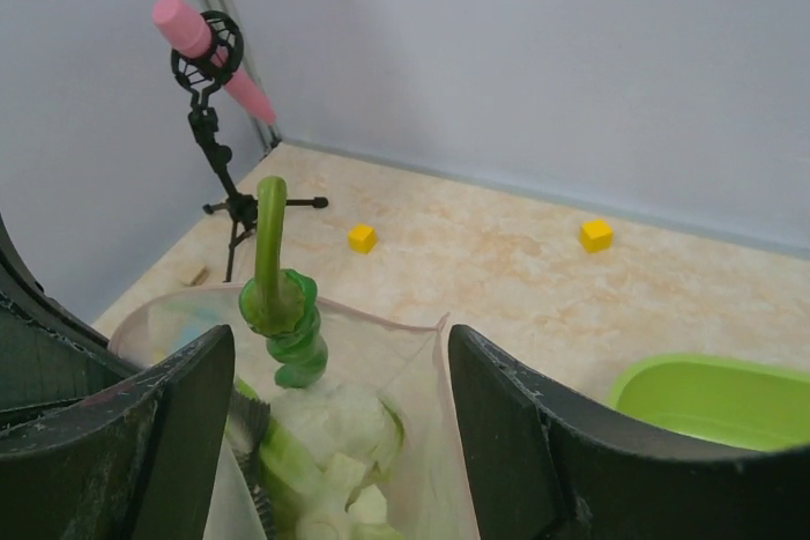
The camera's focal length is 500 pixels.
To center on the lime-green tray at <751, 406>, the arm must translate right.
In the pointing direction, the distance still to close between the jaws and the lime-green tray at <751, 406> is eight centimetres.
